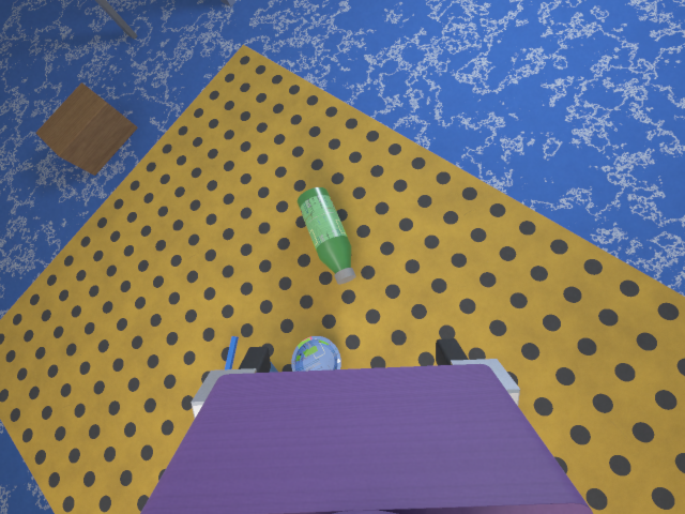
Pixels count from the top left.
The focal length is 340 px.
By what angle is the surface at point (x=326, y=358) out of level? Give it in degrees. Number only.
1
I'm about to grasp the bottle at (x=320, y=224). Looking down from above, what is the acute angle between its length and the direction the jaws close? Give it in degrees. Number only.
70
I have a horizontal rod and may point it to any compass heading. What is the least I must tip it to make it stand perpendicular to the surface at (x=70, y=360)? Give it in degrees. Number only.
90
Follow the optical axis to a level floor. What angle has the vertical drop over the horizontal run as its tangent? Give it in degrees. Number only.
71
